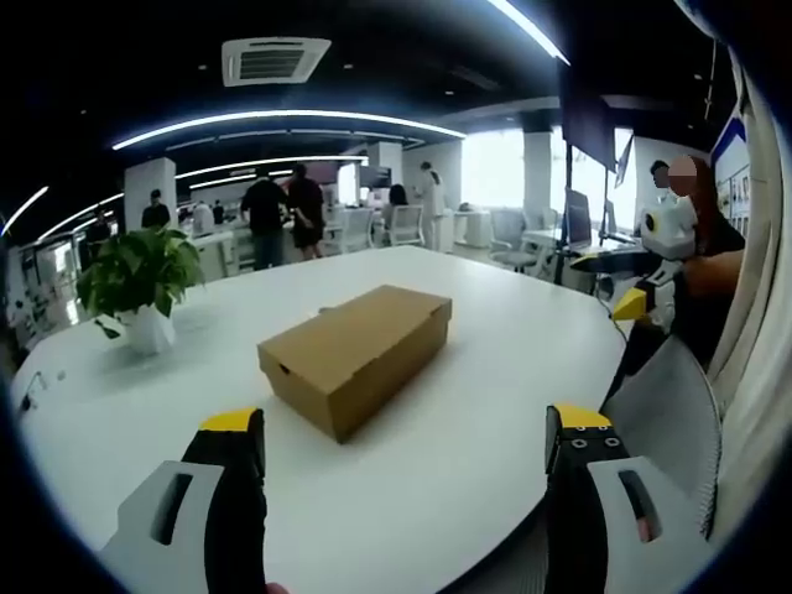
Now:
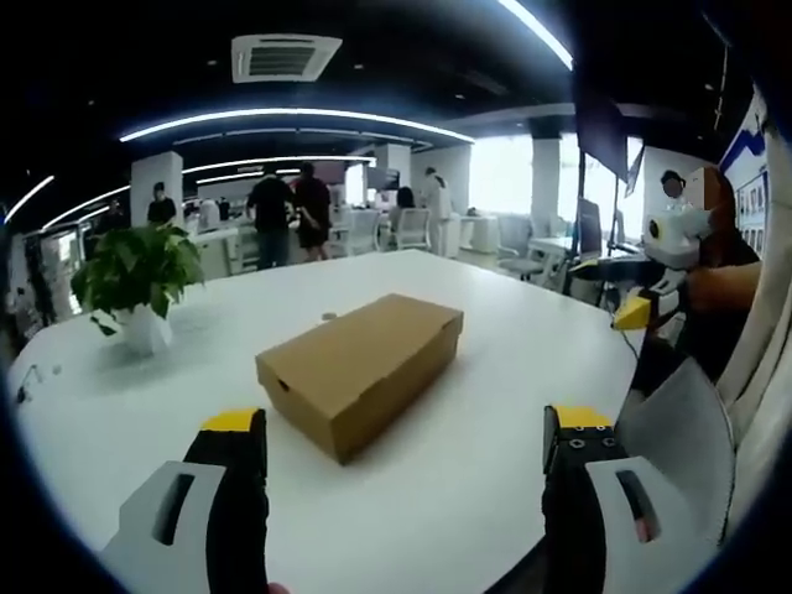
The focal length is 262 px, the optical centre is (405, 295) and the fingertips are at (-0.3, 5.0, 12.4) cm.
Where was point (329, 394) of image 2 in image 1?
[326, 374]
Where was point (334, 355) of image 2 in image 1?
[330, 340]
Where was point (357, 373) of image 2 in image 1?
[351, 354]
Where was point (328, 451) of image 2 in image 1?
[326, 429]
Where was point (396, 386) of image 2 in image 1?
[389, 368]
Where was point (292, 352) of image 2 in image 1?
[291, 339]
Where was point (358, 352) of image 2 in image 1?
[352, 336]
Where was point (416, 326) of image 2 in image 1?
[406, 313]
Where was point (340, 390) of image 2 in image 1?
[336, 370]
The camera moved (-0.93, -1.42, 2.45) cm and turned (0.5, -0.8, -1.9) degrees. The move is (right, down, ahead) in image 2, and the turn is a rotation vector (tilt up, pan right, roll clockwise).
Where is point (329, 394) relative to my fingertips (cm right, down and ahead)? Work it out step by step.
In image 1: (326, 374)
Lens distortion: too large to triangulate
Depth ≈ 24.5 cm
Right of the camera ≈ -7.7 cm
Down from the camera ≈ 10.1 cm
From the fingertips = (right, down, depth) - fingertips = (-7.7, 10.1, 24.5) - (-0.3, 5.0, 12.4) = (-7.4, 5.1, 12.1) cm
Between the fingers? no
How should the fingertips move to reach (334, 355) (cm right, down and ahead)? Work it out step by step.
In image 1: (330, 340)
Lens distortion: too large to triangulate
Depth ≈ 31.1 cm
Right of the camera ≈ -8.8 cm
Down from the camera ≈ 7.5 cm
From the fingertips = (right, down, depth) - fingertips = (-8.8, 7.5, 31.1) - (-0.3, 5.0, 12.4) = (-8.5, 2.5, 18.7) cm
Between the fingers? no
